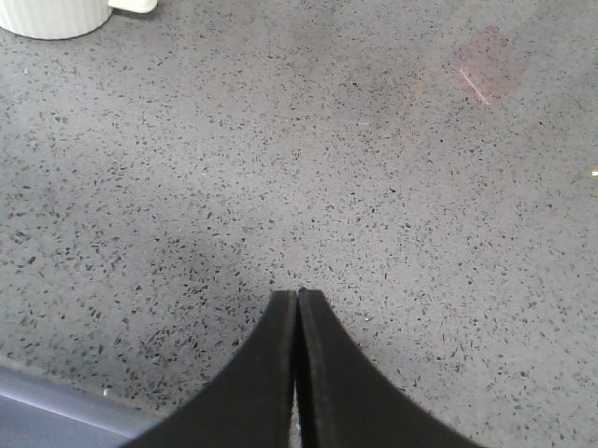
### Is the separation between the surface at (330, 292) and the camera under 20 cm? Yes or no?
no

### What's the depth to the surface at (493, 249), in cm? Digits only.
27.4

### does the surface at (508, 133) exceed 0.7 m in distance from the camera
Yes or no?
no

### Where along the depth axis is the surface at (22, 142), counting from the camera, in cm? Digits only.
23.4

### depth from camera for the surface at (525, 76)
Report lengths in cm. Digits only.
36.7

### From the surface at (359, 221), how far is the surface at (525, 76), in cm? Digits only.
21.3

